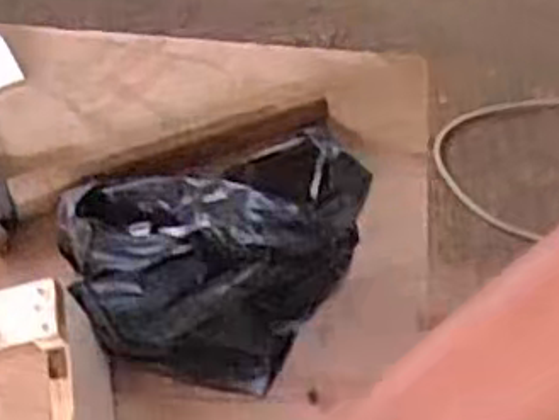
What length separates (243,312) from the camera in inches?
29.86

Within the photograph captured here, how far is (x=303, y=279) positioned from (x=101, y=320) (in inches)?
5.69

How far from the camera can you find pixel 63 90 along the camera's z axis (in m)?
0.909

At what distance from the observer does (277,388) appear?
0.769 m

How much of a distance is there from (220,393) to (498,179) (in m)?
1.041

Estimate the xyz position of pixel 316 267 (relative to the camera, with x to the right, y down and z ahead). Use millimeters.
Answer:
(25, 40, 761)

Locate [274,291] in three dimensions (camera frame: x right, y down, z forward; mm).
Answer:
(-5, 57, 759)

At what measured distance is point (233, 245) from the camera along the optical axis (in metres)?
0.747

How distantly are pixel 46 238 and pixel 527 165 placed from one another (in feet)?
3.521

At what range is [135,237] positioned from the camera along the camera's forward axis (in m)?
0.750

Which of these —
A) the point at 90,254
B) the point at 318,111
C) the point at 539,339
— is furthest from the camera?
the point at 318,111

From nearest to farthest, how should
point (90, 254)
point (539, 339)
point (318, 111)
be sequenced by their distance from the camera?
point (539, 339) → point (90, 254) → point (318, 111)

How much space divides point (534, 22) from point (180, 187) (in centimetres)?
124.9

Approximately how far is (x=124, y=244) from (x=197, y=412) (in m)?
0.127

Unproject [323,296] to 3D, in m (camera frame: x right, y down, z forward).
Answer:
(0.030, 0.061, 0.771)

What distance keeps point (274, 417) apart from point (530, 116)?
1138mm

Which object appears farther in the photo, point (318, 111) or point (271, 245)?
point (318, 111)

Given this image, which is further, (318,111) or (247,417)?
(318,111)

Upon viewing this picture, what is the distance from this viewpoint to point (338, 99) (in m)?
0.908

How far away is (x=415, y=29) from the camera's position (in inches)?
71.63

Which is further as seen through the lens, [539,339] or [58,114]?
[58,114]

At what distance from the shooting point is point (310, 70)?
92.1 cm

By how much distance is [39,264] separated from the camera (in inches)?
31.66
